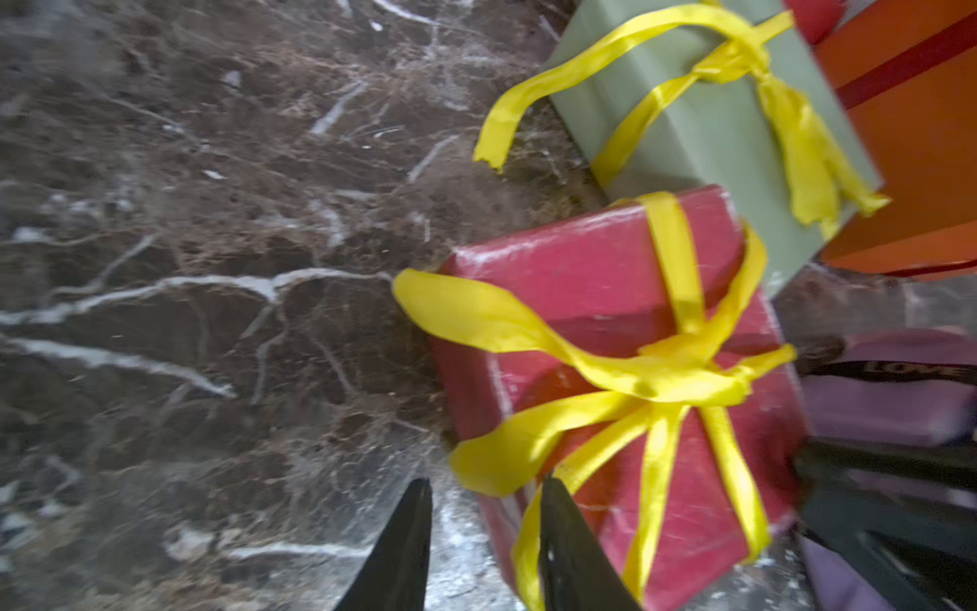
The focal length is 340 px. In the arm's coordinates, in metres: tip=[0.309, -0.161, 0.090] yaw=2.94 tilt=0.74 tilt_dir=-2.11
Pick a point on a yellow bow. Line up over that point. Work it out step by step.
Yellow bow: pixel (653, 385)
Going straight down, the gripper lands at: (461, 473)
Offset right in the image ≈ 0.050 m
Offset up in the image ≈ 0.029 m
Image right, in the arm's axes = (cos(yaw), sin(yaw)) = (cos(2.94), sin(2.94)) = (-0.980, 0.200)
Image up, in the arm's axes = (-sin(yaw), cos(yaw)) = (-0.200, -0.980)
Move = offset right × image right + offset up × image up = 0.050 × (-0.980, 0.200) + 0.029 × (-0.200, -0.980) = (-0.055, -0.018) m
Goal = tip + move = (0.309, -0.161) + (-0.055, -0.018) = (0.254, -0.179) m
Distance to move = √((-0.055)² + (-0.018)²) = 0.058 m
Lined up to begin with (within 0.02 m)? 0.058 ≥ 0.02, so no
